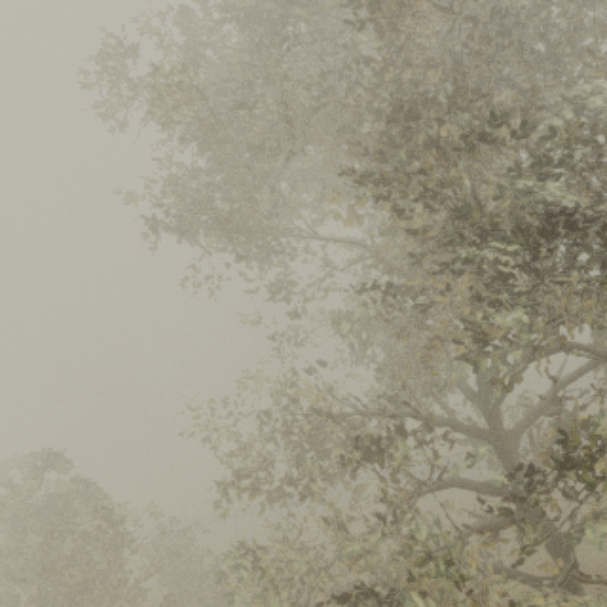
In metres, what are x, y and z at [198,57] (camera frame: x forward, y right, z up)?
(11.79, -2.19, 5.17)

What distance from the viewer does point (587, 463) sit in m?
7.88

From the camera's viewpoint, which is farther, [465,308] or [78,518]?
[78,518]

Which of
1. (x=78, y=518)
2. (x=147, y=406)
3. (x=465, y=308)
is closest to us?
(x=465, y=308)

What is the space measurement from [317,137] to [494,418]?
21.9 ft

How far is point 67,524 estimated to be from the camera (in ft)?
59.1

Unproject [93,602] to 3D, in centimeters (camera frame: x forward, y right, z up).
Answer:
(1786, -568, -769)

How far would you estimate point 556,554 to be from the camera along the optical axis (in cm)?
1283

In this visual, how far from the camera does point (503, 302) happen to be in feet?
26.6

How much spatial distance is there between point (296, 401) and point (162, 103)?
717 centimetres

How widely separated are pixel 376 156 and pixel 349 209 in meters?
1.70

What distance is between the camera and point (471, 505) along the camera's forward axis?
1069 inches

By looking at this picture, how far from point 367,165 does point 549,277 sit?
14.5ft

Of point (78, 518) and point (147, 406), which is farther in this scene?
point (147, 406)

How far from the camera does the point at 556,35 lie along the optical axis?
8.56 m

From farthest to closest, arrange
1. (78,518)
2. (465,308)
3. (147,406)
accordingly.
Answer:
(147,406)
(78,518)
(465,308)

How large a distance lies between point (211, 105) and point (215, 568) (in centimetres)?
1873

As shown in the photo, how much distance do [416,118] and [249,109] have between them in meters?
3.82

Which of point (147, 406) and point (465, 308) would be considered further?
point (147, 406)

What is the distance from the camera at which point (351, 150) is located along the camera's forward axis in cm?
926

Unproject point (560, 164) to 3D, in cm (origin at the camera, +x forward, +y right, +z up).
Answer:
(679, 290, 165)
